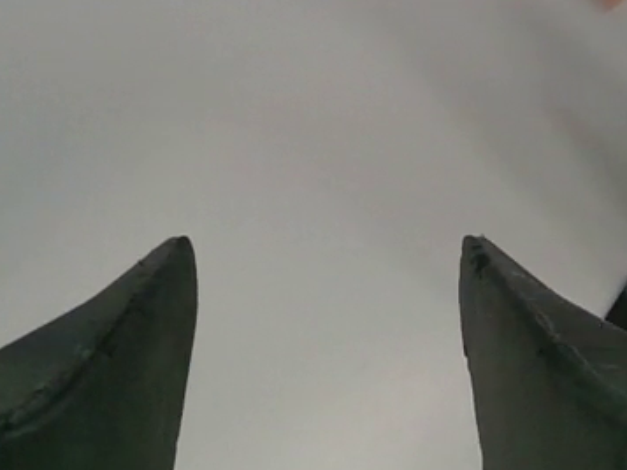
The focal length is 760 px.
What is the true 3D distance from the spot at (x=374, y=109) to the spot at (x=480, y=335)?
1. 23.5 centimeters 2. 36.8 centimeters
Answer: 1. 23.5 centimeters
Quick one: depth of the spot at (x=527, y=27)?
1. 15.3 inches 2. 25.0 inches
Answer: 1. 15.3 inches
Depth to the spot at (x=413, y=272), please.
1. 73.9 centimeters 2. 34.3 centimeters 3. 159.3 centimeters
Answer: 2. 34.3 centimeters
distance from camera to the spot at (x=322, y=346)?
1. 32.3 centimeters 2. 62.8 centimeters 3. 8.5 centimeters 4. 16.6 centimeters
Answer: 1. 32.3 centimeters
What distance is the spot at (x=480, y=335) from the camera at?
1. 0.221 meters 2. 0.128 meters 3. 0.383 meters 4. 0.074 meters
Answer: 2. 0.128 meters
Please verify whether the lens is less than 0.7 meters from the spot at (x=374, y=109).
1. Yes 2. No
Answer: 1. Yes
